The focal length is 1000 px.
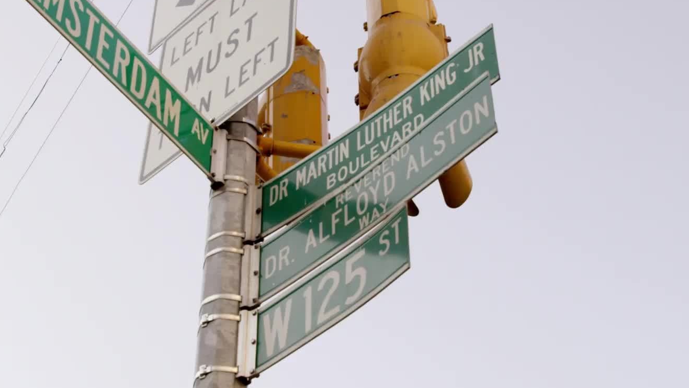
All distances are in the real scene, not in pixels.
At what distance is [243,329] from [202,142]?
0.85 m

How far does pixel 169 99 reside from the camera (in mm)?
4075

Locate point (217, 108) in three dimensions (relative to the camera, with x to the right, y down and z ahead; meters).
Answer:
(-0.56, -0.37, 4.38)

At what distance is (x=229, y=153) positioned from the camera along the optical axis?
4.39 meters

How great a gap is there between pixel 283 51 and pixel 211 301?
111cm

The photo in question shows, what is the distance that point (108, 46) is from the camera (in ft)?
12.5

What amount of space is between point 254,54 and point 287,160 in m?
1.63

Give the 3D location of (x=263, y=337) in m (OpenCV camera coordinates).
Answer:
(-0.31, 0.56, 3.87)

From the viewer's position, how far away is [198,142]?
13.8 feet

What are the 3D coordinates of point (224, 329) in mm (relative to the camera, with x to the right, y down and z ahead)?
(-463, 522, 3867)

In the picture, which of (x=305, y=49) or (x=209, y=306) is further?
(x=305, y=49)

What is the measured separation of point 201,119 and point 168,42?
801mm

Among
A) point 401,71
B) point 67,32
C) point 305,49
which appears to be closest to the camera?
point 67,32

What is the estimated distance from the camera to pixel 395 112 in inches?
167

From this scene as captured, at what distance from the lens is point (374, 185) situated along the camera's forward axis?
4068mm

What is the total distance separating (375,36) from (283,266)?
5.49ft

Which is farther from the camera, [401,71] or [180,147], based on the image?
[401,71]

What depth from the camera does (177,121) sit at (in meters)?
4.10

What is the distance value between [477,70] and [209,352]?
1.55m

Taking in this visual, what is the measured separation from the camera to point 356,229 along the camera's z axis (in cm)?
399

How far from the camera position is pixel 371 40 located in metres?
5.25

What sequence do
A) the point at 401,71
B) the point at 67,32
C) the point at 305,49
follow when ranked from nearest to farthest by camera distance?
the point at 67,32, the point at 401,71, the point at 305,49

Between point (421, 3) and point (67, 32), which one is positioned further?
point (421, 3)
